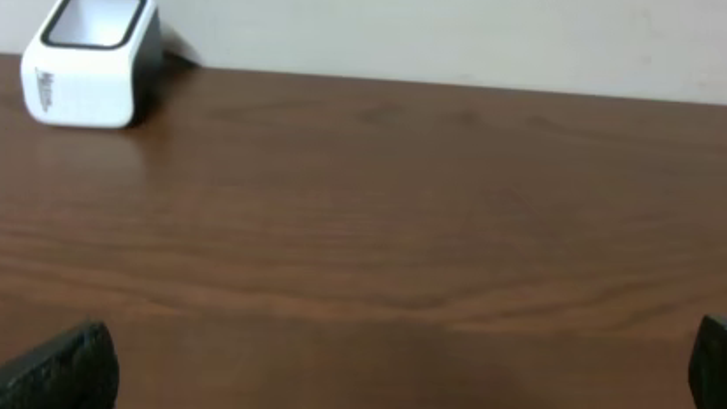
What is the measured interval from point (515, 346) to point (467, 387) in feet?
0.13

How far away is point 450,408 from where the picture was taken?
0.29 metres

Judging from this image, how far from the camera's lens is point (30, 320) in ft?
1.05

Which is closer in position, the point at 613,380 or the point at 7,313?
the point at 613,380

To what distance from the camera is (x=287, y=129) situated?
51.1 cm

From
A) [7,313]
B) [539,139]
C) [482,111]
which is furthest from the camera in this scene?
[482,111]

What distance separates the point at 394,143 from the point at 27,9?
411mm

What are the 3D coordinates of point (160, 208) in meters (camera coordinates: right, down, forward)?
(-0.141, 0.002, 0.406)

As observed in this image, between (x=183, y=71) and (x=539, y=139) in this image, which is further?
(x=183, y=71)

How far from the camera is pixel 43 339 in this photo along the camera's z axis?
1.015ft

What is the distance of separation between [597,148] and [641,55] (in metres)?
0.16

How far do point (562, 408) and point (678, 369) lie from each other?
0.08 metres

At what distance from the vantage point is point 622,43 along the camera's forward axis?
1.902 ft

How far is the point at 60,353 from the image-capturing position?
0.09 m

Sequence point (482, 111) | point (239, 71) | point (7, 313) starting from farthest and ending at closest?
point (239, 71)
point (482, 111)
point (7, 313)

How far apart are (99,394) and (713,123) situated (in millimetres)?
641

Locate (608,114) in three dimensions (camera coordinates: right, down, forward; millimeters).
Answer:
(255, -93, 574)

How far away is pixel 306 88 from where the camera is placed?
0.58 m

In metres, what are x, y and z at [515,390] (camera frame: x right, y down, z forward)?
(0.078, 0.095, 0.295)

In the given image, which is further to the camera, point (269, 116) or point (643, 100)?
point (643, 100)

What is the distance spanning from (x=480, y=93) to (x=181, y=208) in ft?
1.11

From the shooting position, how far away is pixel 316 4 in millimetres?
572

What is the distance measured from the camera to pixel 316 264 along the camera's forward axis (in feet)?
1.21
